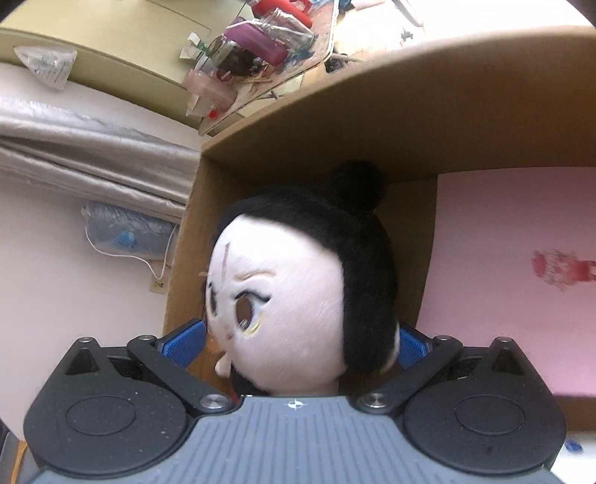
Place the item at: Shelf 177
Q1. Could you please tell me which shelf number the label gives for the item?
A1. The label gives shelf 177.

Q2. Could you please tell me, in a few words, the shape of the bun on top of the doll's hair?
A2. Round, like a ball

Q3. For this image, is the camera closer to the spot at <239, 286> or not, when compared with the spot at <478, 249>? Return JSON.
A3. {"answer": true}

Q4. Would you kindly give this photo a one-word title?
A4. Plushie

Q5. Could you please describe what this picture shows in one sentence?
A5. A gripper is positioned around a plush doll with black hair that sits inside a cardboard box, beside a pink sheet, with assorted items in the background.

